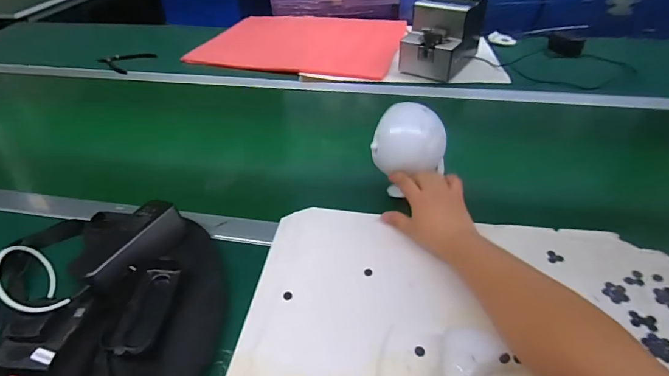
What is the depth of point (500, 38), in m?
0.990
